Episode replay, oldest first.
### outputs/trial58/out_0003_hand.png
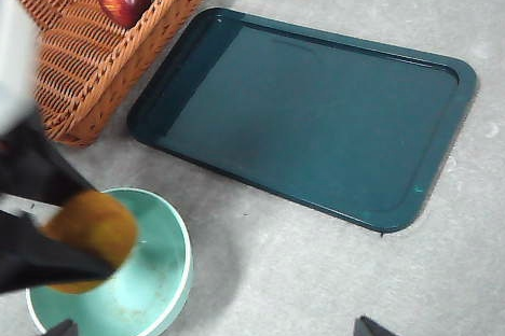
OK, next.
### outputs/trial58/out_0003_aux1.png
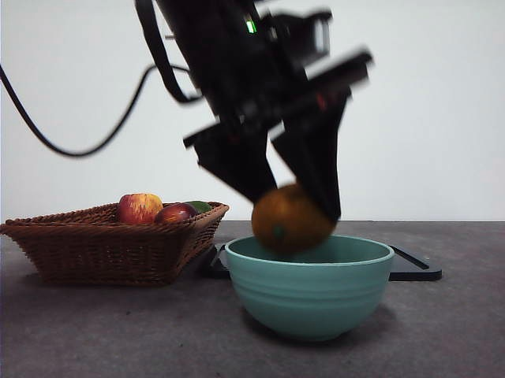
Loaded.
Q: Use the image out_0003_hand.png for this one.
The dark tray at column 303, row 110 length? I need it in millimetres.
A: Around 269mm long.
